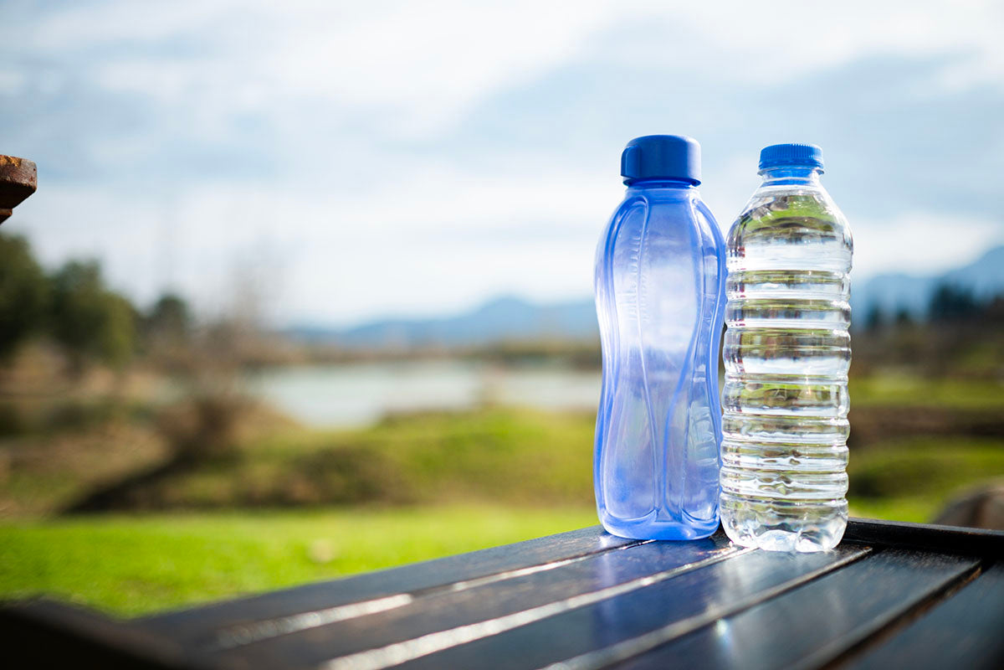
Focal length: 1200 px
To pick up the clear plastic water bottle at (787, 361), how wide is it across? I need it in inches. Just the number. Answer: 2.6
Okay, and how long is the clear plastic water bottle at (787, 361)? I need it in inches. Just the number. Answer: 8.7
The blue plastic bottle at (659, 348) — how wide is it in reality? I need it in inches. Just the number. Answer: 2.3
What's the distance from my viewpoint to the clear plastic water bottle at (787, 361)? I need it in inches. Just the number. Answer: 26.0
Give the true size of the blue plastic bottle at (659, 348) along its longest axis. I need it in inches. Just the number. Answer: 8.2
